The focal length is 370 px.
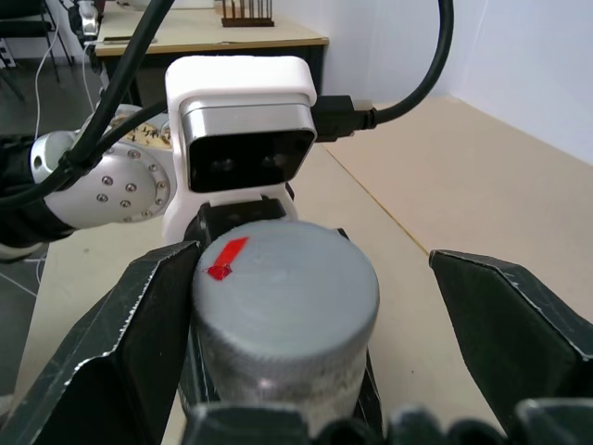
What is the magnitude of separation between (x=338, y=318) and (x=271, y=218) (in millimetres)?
74

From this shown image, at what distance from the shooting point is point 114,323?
6.1cm

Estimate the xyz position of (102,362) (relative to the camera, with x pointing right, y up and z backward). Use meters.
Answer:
(-0.029, -0.021, -0.056)

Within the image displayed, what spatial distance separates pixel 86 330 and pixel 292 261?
0.049m

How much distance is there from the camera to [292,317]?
0.080 m

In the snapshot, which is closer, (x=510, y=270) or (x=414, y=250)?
(x=510, y=270)

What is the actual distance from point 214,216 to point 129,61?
0.061 m

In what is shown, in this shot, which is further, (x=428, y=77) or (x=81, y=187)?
(x=81, y=187)

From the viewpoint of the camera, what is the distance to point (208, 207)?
0.484 feet

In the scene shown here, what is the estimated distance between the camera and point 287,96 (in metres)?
0.118

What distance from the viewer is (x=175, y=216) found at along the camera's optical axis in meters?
0.150

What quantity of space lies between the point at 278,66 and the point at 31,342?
1.018 feet

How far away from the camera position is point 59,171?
0.152 m

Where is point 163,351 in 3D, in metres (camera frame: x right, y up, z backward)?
(-0.024, -0.025, -0.069)

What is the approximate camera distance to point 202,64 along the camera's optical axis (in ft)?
0.374

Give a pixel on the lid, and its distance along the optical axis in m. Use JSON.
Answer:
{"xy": [286, 279], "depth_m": 0.090}

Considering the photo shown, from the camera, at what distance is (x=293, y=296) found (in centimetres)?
8.6
